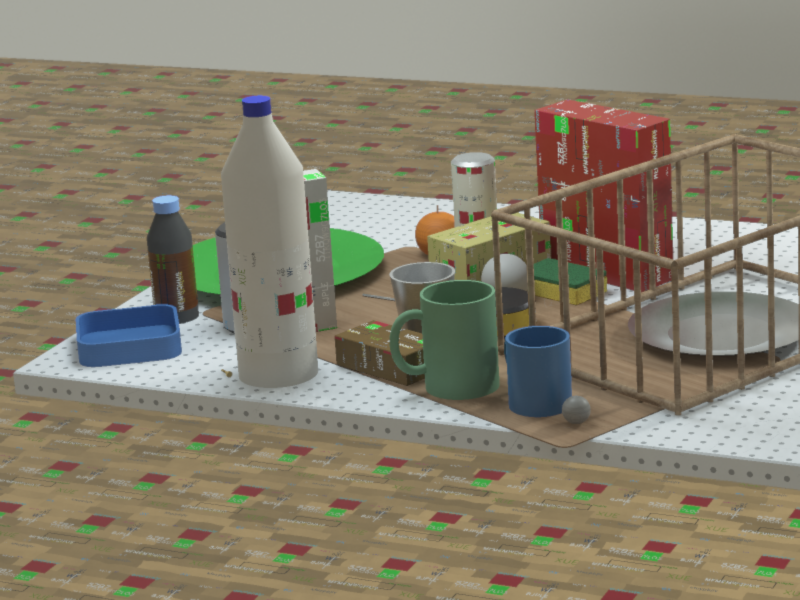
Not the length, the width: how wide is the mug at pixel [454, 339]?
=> Something like 0.11 metres.
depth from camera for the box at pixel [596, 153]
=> I'd say 2.86 metres.
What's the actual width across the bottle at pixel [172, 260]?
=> Looks like 0.05 metres.
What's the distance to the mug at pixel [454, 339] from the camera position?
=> It's 2.56 metres away.
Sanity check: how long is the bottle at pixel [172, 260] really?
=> It's about 0.13 metres long.
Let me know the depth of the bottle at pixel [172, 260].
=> Looks like 2.84 metres.
